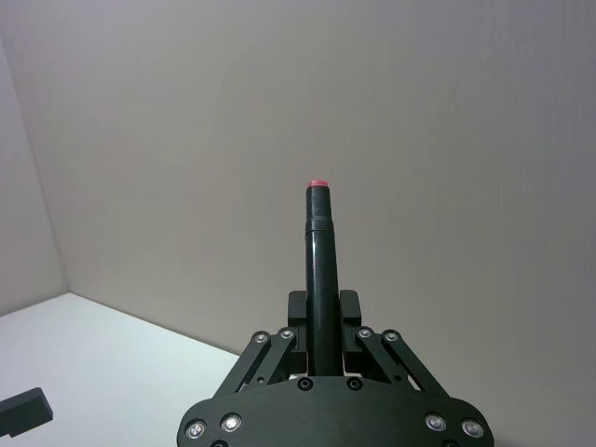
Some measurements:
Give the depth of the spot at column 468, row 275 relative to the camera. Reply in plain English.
The spot at column 468, row 275 lies at roughly 26.3 cm from the camera.
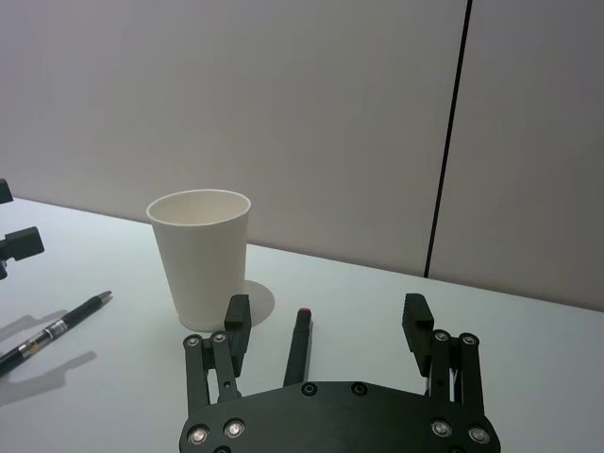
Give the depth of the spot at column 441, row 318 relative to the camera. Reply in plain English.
The spot at column 441, row 318 lies at roughly 36.4 cm from the camera.
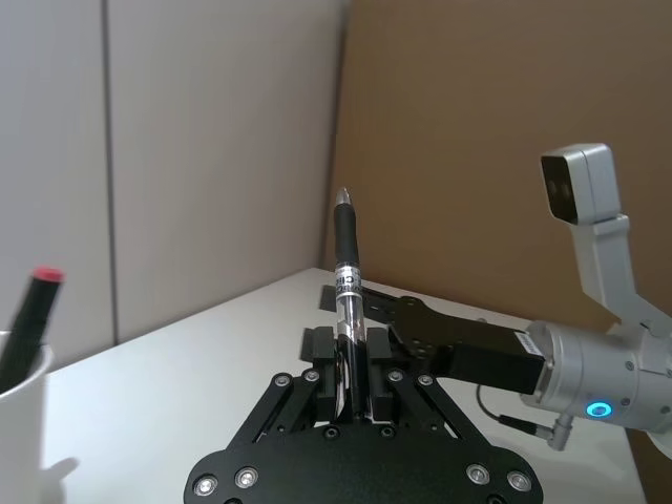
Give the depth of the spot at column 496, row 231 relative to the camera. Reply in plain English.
The spot at column 496, row 231 lies at roughly 69.6 cm from the camera.
